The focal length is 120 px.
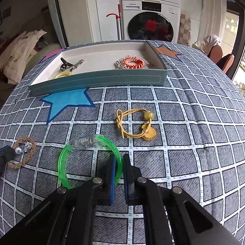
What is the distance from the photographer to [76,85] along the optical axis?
0.664 ft

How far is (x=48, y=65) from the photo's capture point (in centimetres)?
25.3

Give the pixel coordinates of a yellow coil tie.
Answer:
[63,75]

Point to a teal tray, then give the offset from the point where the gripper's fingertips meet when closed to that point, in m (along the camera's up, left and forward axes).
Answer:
(102,83), offset (0.116, 0.032, 0.076)

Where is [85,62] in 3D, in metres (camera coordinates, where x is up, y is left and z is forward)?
(0.172, 0.102, 0.284)

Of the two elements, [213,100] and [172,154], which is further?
[213,100]

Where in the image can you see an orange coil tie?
[133,63]

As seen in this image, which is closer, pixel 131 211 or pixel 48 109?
pixel 131 211

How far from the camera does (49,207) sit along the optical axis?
4.3 cm

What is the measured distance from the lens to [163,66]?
0.657 feet

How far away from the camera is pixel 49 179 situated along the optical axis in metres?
0.11

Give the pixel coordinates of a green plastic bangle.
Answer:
[63, 166]

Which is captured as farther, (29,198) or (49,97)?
(49,97)

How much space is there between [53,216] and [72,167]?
0.09 metres

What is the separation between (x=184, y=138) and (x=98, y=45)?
358 millimetres

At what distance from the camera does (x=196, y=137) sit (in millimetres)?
142

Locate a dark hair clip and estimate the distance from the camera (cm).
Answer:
(65, 63), 25.1 cm

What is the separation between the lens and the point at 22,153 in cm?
13.3

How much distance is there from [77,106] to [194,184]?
20.6 cm

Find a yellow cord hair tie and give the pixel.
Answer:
(134, 124)

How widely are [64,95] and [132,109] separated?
0.14 metres

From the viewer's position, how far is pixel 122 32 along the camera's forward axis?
90.9cm

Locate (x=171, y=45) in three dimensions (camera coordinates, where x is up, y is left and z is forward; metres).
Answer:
(0.335, -0.213, 0.386)
